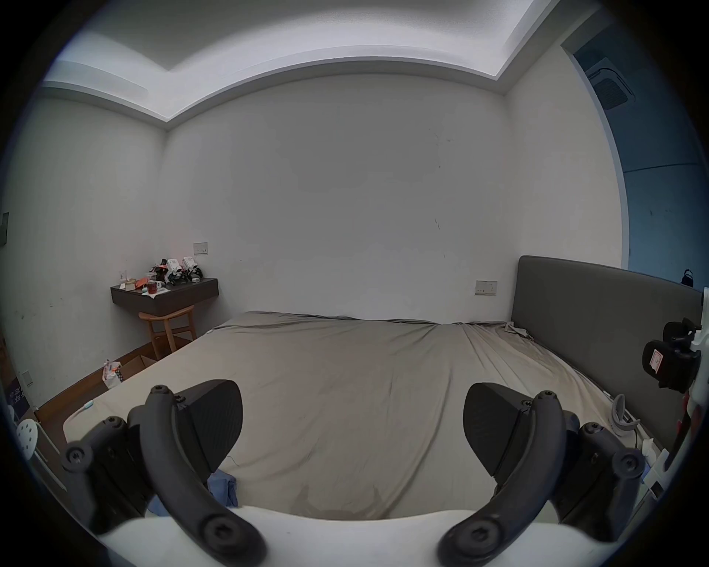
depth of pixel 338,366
Roughly 82.6 centimeters
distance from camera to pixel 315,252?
Roughly 134.2 centimeters
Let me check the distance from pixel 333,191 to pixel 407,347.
Roughly 102.6 centimeters
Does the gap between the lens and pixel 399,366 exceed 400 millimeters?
Yes
